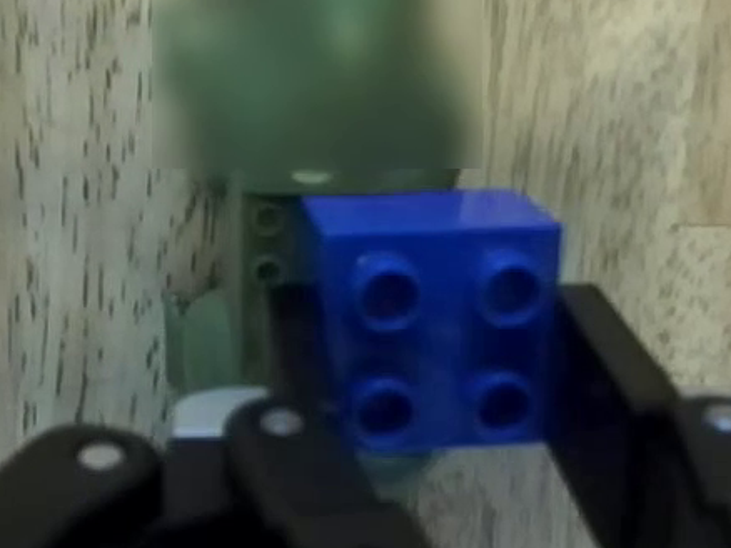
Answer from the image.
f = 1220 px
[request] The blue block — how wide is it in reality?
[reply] Best guess: 0.031m.
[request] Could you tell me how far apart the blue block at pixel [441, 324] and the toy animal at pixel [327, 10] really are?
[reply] About 0.046m.
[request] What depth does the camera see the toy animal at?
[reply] The toy animal sits about 0.169m away.
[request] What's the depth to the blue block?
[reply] Close to 0.159m.
